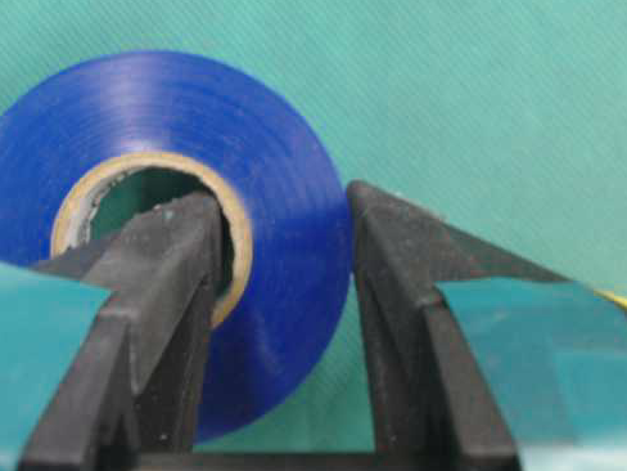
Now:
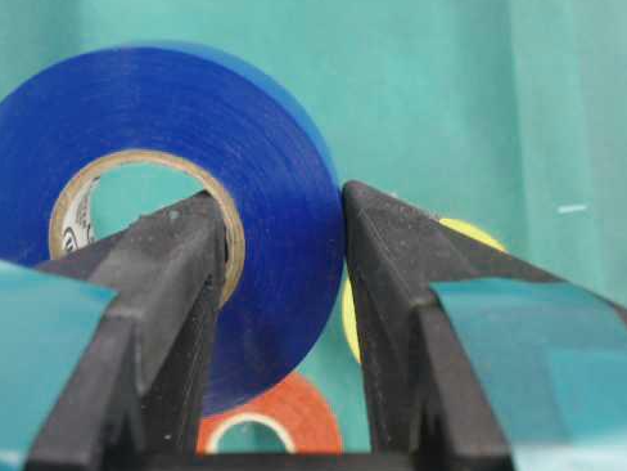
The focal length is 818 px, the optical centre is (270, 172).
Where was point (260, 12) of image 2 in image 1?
out of view
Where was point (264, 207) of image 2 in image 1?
moved
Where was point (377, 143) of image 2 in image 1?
[491, 143]
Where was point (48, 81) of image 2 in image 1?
moved
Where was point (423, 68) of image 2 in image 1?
out of view
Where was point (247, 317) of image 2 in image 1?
moved
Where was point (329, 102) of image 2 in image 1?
[402, 48]
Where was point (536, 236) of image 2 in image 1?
out of view
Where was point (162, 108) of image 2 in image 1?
moved
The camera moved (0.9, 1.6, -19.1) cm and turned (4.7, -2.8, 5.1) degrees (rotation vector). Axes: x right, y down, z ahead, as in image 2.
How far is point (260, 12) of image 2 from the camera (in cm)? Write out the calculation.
Same point in image 1: out of view, so can't triangulate
Estimated depth ≈ 37.5 cm
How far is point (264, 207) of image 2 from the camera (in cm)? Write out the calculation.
Same point in image 1: it moved, so can't triangulate
Estimated depth ≈ 14.7 cm
